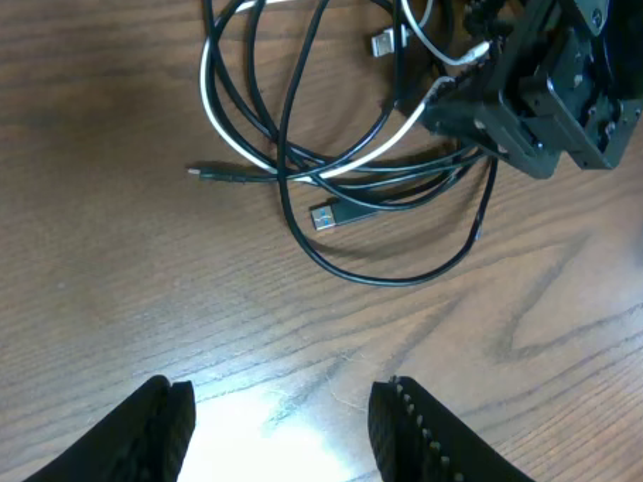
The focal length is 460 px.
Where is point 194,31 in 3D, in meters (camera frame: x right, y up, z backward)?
(-0.075, 0.122, -0.262)

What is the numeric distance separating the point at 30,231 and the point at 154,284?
2.73 inches

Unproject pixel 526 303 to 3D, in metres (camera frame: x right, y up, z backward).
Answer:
(0.138, -0.042, -0.322)

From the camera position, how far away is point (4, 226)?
0.728ft

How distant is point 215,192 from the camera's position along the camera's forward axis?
0.849 feet

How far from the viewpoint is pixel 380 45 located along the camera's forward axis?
29.9 centimetres

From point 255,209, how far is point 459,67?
17.3 cm

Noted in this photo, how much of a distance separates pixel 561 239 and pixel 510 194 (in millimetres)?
51

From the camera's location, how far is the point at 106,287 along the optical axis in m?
0.236

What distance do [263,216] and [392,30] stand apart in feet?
0.496

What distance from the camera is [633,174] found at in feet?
1.187

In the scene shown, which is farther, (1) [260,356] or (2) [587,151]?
(1) [260,356]

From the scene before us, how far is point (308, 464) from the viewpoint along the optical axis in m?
0.265

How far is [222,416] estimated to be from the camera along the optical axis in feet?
0.823

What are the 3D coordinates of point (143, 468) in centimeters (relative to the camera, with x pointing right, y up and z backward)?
(-3.0, -3.8, -7.5)

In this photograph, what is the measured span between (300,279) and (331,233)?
0.110ft

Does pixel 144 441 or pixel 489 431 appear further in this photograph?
pixel 489 431

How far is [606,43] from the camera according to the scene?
0.621ft

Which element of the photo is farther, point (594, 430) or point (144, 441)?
point (594, 430)

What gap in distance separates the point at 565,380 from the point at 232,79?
0.976ft

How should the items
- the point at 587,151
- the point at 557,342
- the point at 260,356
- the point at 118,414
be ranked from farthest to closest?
the point at 557,342 → the point at 260,356 → the point at 587,151 → the point at 118,414

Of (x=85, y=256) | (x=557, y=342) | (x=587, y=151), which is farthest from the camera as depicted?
(x=557, y=342)

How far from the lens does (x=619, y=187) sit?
35.6 centimetres
